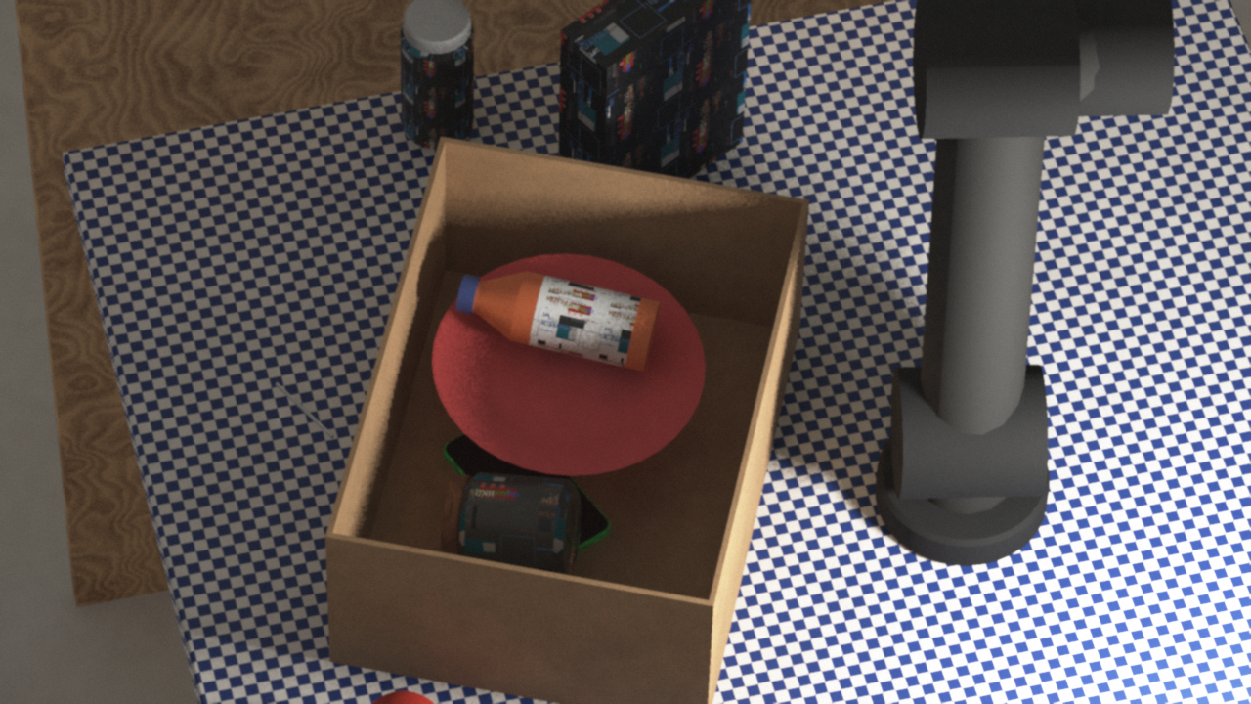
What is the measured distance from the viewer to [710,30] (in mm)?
4610

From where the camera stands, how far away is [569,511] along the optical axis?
4445mm

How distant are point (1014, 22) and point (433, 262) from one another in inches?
24.65

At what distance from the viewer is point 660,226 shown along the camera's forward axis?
4.577 meters

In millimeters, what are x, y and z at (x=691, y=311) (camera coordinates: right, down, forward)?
(54, -33, 4657)

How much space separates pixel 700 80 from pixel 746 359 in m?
0.231

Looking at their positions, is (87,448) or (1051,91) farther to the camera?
(87,448)

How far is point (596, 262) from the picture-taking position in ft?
15.010

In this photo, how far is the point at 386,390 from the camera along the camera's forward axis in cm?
446.6

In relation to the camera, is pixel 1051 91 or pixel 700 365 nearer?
pixel 1051 91

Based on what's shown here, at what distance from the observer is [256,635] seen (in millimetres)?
4462

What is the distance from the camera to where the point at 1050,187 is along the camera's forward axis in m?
4.750

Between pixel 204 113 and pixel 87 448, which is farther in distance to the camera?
pixel 87 448

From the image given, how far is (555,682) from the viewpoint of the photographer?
14.460 ft

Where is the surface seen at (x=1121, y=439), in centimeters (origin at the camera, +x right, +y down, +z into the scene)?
(40.0, 7.1, 459.5)

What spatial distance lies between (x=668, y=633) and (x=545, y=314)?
1.027 ft

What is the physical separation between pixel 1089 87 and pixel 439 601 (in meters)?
0.632
